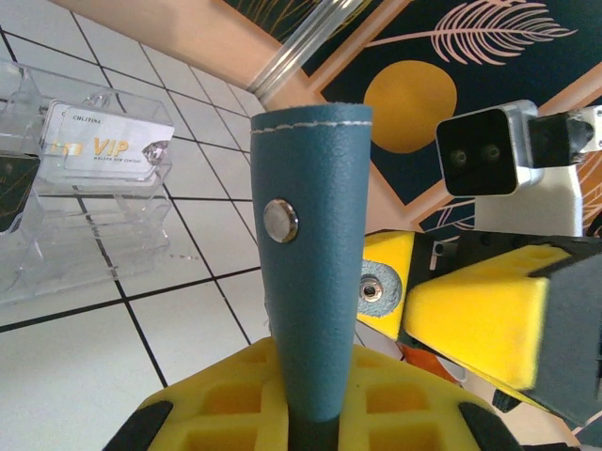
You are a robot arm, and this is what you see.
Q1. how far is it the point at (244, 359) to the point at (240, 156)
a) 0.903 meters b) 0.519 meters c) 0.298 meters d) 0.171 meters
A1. b

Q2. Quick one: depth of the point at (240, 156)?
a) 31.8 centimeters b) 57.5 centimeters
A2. b

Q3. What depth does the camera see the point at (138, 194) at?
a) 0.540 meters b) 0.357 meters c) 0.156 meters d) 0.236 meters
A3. b

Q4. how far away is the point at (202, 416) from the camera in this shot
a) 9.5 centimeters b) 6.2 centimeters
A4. b

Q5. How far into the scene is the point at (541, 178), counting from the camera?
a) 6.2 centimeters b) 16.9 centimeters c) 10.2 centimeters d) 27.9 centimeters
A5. b

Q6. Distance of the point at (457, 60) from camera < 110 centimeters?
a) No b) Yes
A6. b

